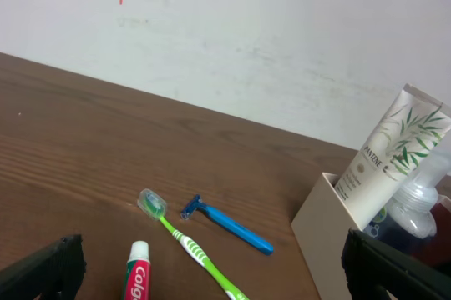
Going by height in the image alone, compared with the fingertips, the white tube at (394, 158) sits higher.
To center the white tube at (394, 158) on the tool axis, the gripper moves 17.0 centimeters right and 4.2 centimeters down.
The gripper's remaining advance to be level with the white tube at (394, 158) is 14.8 centimeters.
